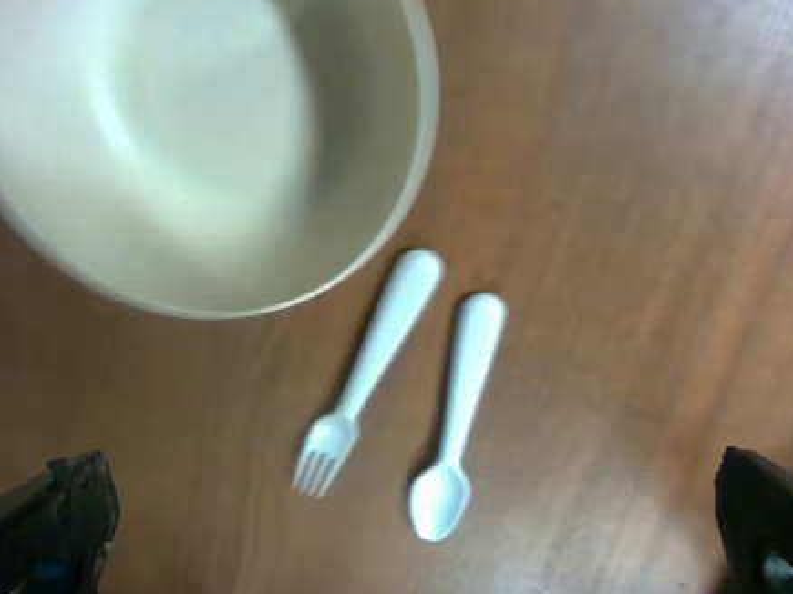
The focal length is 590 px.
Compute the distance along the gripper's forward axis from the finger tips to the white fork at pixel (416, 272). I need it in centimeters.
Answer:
19.3
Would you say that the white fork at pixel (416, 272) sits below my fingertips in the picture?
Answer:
No.
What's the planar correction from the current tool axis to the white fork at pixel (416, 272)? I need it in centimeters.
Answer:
0.6 right, 5.2 down
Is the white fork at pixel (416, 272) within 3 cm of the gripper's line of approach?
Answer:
No.
